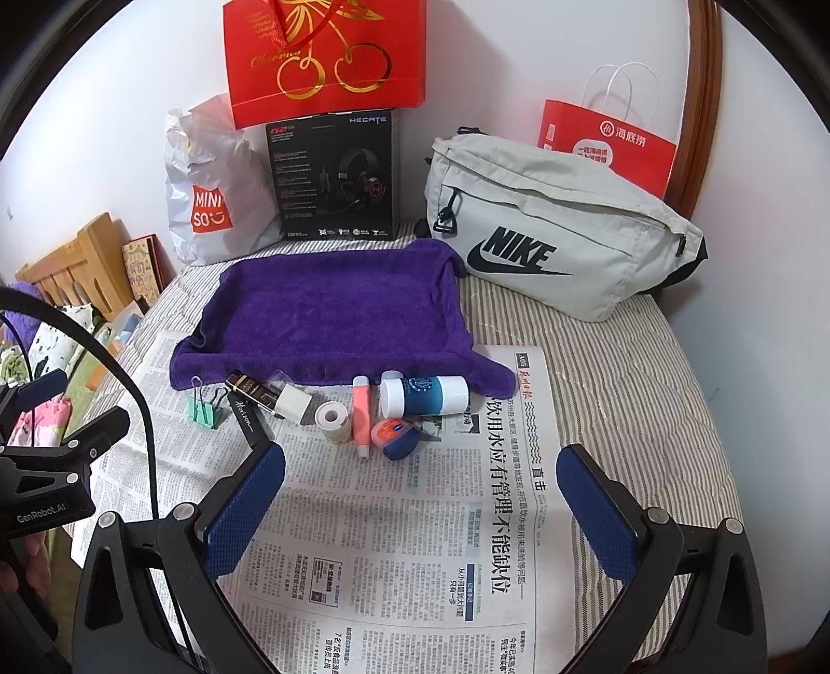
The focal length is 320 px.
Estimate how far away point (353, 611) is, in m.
0.179
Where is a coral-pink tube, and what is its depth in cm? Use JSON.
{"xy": [361, 415], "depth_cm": 29.2}
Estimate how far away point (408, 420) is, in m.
0.301
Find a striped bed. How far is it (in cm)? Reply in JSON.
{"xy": [622, 374], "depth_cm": 34.2}
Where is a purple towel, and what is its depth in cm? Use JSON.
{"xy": [332, 316], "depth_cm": 39.2}
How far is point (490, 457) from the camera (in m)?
0.273
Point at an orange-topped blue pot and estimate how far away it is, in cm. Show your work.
Position in the image: (396, 437)
Opposite edges: (378, 421), (411, 451)
Size in the image = sqrt((411 - 378)^2 + (451 - 421)^2) = 45 px
True size: about 3.9 cm
Depth = focal length * true size / size in the image = 320 * 3.9 / 45 = 27.7 cm
